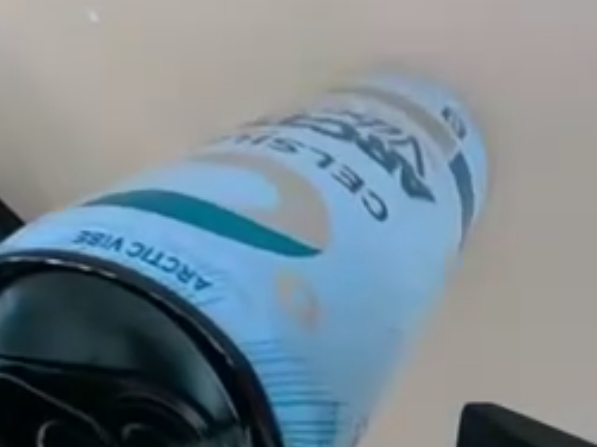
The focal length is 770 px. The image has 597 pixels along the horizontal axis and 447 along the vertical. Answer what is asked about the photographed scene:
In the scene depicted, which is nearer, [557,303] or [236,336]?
[236,336]

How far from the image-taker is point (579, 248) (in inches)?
8.54

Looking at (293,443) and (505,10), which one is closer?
(293,443)

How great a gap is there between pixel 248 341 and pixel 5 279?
0.095ft

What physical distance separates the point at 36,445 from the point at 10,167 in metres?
0.148

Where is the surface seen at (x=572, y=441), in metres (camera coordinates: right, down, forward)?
(0.032, 0.026, 0.097)

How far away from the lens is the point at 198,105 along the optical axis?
0.210 meters

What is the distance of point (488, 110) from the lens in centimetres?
20.6

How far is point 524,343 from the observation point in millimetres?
228

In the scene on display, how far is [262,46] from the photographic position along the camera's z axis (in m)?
0.204

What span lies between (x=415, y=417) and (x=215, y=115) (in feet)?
0.355

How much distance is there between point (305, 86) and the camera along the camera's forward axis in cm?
20.7

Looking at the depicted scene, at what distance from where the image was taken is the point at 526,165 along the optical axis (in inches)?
8.28

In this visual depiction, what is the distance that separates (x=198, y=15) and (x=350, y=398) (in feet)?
0.434

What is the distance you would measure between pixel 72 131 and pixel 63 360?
0.141 m

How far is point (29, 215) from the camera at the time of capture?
22.4cm

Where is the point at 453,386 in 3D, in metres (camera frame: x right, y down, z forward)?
(0.044, 0.048, 0.234)

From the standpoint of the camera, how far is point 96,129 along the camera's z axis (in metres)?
0.215

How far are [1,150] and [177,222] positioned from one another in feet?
0.477

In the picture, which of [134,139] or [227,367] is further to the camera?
[134,139]

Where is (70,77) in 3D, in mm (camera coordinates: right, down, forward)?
(-63, -41, 210)
